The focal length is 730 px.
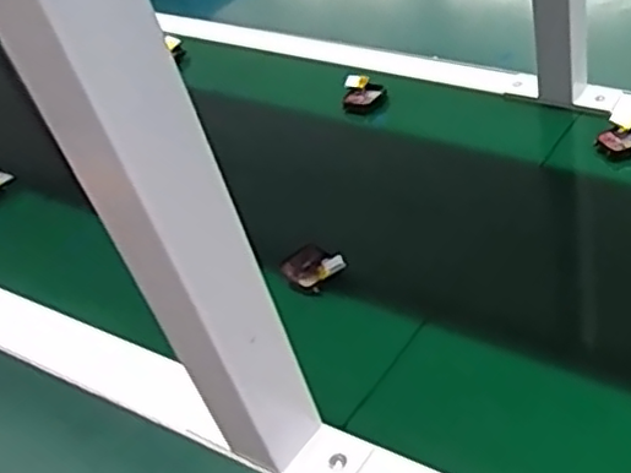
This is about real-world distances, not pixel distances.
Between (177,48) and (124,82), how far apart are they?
0.66m

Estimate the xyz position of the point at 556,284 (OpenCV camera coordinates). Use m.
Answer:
(0.272, 0.056, 0.792)

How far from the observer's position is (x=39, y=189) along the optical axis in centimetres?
77.9

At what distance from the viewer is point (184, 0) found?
1113 millimetres

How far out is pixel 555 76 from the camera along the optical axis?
67.0 centimetres

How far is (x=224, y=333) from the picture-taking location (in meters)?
0.40

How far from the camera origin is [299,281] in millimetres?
581

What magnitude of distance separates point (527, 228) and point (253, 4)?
0.54m

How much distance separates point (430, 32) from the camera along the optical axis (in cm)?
93.8

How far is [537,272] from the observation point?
0.78 m

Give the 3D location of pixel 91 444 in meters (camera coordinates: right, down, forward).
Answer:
(-0.127, 0.125, 0.511)

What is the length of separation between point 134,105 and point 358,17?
72.0 cm

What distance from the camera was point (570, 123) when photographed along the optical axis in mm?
683

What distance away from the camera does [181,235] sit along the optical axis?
360 mm

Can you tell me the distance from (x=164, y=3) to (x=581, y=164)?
65.7 centimetres

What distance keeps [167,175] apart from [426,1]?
27.12 inches

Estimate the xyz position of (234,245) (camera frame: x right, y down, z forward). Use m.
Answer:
(-0.035, 0.004, 0.379)
